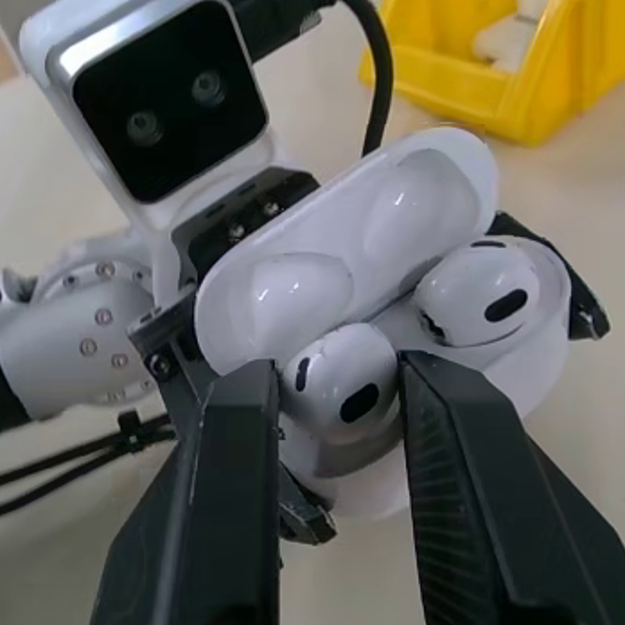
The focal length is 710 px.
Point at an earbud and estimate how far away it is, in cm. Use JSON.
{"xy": [478, 299], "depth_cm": 11.0}
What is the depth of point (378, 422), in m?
0.10
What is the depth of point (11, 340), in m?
0.24
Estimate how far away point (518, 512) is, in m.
0.06
